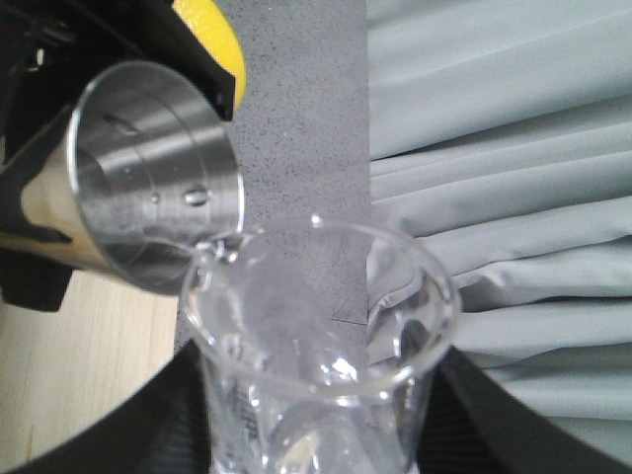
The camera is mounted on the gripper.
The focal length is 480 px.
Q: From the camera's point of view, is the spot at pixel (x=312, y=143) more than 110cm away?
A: No.
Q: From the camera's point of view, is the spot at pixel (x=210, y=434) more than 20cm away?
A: No.
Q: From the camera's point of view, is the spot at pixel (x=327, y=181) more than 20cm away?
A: Yes.
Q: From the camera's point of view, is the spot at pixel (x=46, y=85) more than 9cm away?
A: Yes.
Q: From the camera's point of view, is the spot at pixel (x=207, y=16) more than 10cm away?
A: Yes.
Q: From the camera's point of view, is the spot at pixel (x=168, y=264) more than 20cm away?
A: No.
